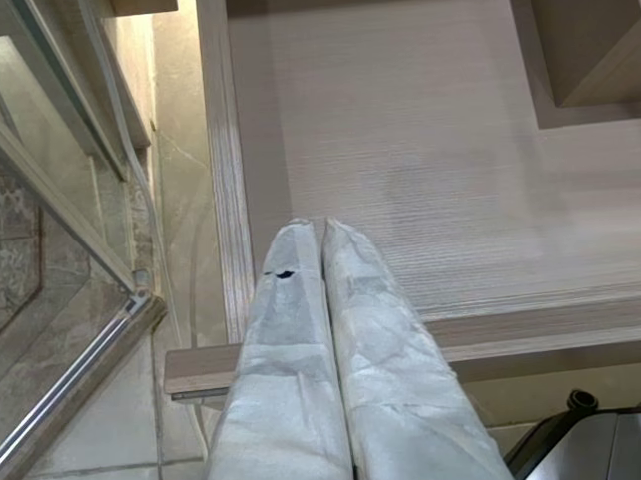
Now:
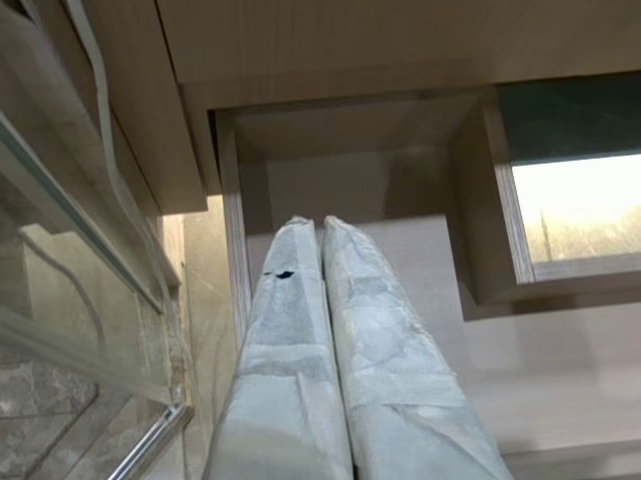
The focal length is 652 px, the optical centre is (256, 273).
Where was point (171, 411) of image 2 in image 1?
[134, 301]
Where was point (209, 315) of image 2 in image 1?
[186, 190]
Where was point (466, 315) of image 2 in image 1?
[542, 121]
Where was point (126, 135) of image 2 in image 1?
out of view
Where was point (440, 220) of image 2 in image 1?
out of view
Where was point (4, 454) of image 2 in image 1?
out of view
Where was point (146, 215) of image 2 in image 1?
out of view
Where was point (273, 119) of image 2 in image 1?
out of view
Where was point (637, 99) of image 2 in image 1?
out of view
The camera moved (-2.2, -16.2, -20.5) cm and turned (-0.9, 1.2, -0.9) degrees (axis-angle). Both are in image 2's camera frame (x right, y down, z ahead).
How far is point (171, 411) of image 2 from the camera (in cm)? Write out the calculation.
Same point in image 1: (134, 301)
Lens distortion: small
Corrected for the turn = (134, 301) rotated by (0.9, -1.2, 0.9) degrees = (120, 289)
Parallax in y = 289 − 411 = -122 px
Pixels from centre = 289 − 273 = 16 px
Depth = (focal length × move down − pixels from centre × move ahead) / parallax = (652 × (-16.2) − 16 × (-20.5)) / (-122) = (-10562.4 − (-328)) / (-122) = -10234.4 / (-122) = 83.9 cm
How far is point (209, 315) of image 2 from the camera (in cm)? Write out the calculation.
Same point in image 1: (186, 190)
Lens distortion: small
Corrected for the turn = (186, 190) rotated by (0.9, -1.2, 0.9) degrees = (173, 178)
Parallax in y = 178 − 315 = -137 px
Pixels from centre = 178 − 273 = -95 px
Depth = (focal length × move down − pixels from centre × move ahead) / parallax = (652 × (-16.2) − (-95) × (-20.5)) / (-137) = (-10562.4 − 1947.5) / (-137) = -12509.9 / (-137) = 91.3 cm
